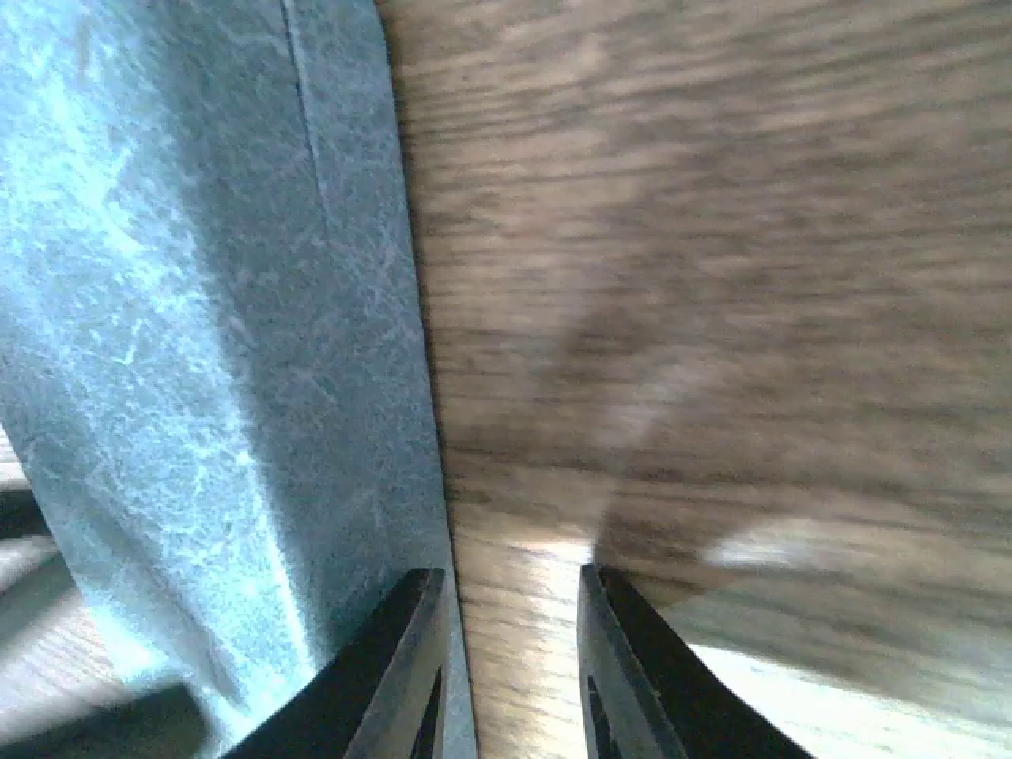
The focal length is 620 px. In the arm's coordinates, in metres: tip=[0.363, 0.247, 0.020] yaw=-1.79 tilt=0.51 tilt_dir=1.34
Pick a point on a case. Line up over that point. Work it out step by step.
Case: at (190, 348)
Spot straight below the gripper: (533, 574)
Error right in the picture ≈ -0.023 m
Error up in the picture ≈ 0.047 m
Picture right, in the arm's axes = (cos(yaw), sin(yaw)) = (cos(-1.79), sin(-1.79)) = (-0.217, -0.976)
Picture up, in the arm's axes = (-sin(yaw), cos(yaw)) = (0.976, -0.217)
Move = error right * picture right + error up * picture up = -0.023 * (-0.217, -0.976) + 0.047 * (0.976, -0.217) = (0.051, 0.012) m
Target = tip + move = (0.363, 0.247) + (0.051, 0.012) = (0.414, 0.259) m
Distance to move = sqrt(0.051^2 + 0.012^2) = 0.052 m
Lined up before the move (within 0.02 m)? 0.052 >= 0.02, so no
